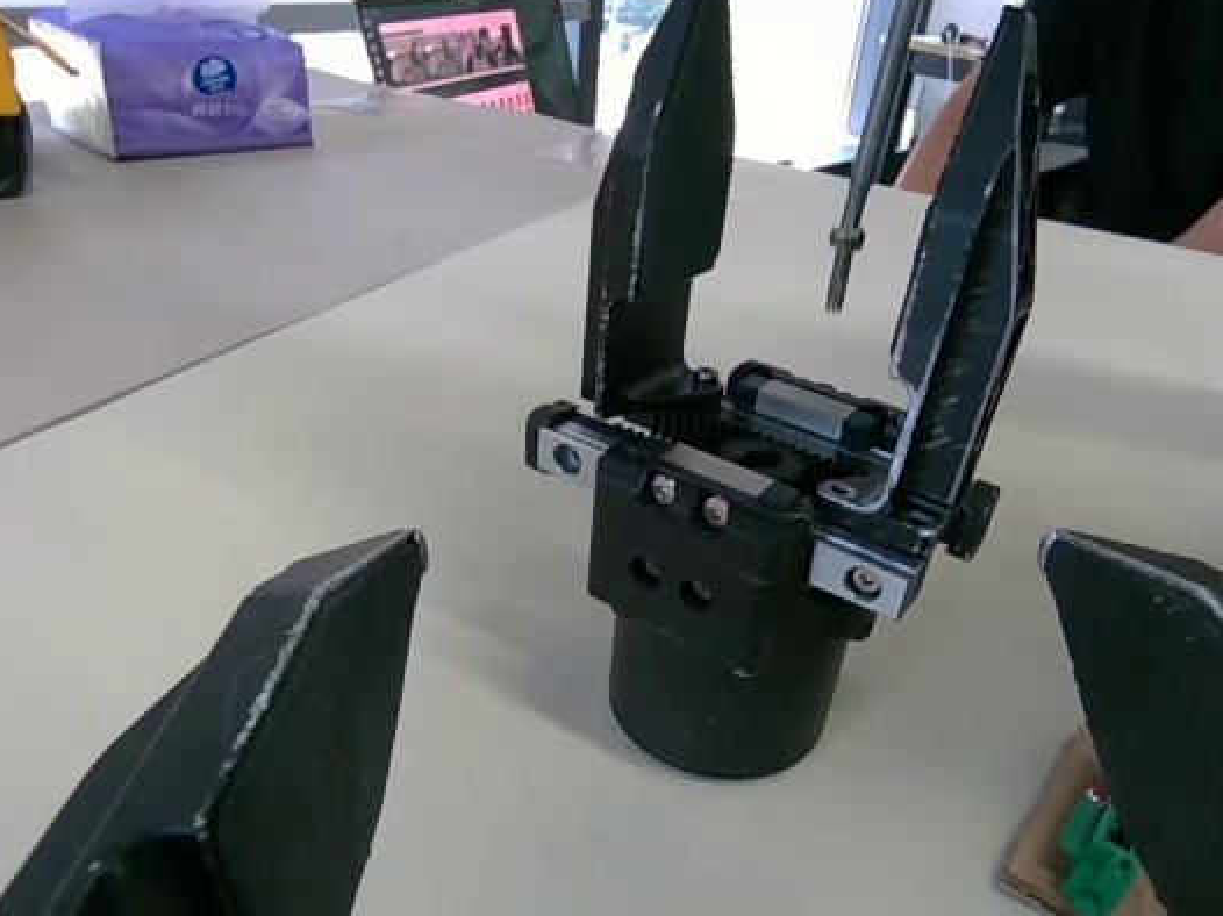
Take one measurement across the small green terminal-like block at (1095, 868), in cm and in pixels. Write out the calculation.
Actual size ≈ 1.8 cm
Edges: (1072, 813), (1113, 910)
Size in the image = √((1113 − 1072)² + (910 − 813)²) = 105 px
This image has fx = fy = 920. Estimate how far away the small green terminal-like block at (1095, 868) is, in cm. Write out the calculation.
Depth = focal length × actual size / size in the image = 920 × 1.8 / 105 = 15.8 cm
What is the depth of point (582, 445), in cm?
16.5
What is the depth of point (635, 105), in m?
0.142
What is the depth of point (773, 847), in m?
0.168
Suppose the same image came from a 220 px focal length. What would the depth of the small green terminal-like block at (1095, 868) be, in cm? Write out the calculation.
Depth = focal length × actual size / size in the image = 220 × 1.8 / 105 = 3.8 cm
